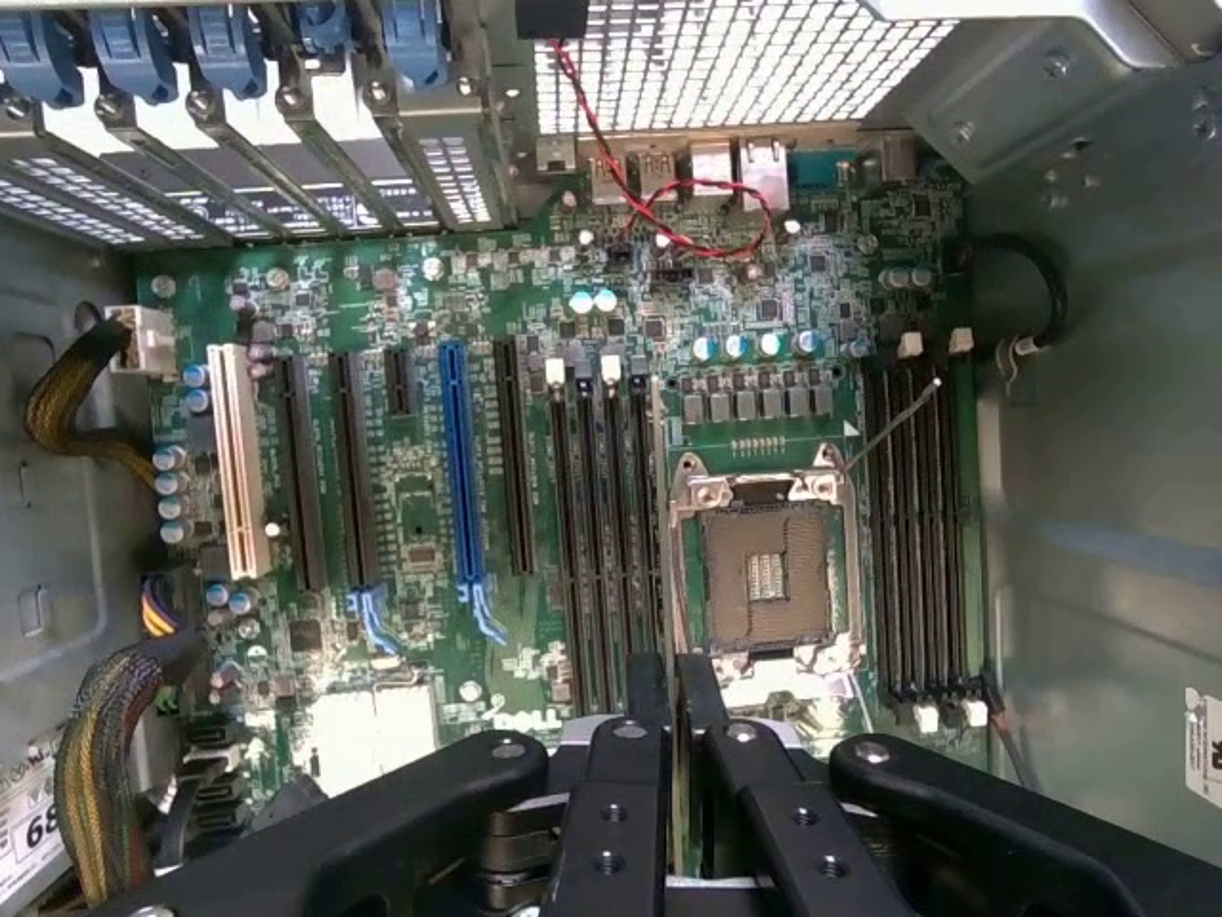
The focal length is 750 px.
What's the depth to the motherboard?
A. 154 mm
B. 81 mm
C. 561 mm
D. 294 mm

D

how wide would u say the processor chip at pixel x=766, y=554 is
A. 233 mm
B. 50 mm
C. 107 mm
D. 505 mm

B

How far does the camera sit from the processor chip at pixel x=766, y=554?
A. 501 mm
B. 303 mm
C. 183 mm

B

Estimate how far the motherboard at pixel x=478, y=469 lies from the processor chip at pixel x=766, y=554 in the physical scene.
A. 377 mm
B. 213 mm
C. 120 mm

C

